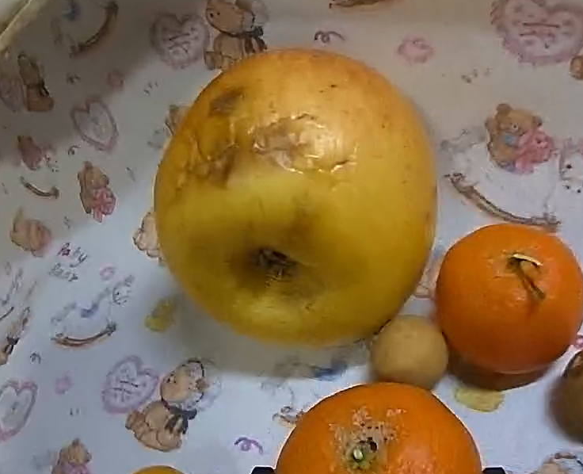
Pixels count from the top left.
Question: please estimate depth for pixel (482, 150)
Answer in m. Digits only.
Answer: 0.156

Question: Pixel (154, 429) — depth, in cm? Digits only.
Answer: 16.1

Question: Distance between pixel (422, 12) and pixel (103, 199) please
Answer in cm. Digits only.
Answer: 19.3

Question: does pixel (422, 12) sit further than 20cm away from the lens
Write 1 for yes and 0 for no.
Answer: 0

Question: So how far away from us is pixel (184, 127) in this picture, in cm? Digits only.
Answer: 13.0

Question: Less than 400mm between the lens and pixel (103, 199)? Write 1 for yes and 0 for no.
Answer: 1

